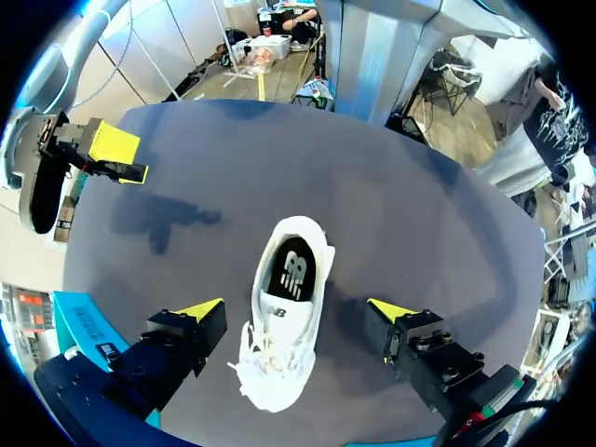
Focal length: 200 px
Point (224, 183) — depth? No need to be exact. Its depth is about 33 cm.
Find the real distance, not the image one, between point (386, 151) and point (169, 163). No need to be exact. Around 46 cm, point to point.
Need depth of point (386, 151) from the camera. No need to be exact. About 33 cm from the camera.
Tell me the distance from the camera to point (386, 152). No need to be exact. Maybe 33 cm.
Which is closer: point (453, 177), point (169, 163)? The closer one is point (453, 177).
Guess how far point (327, 170) is from the lens. No need to be exact. 33 cm.
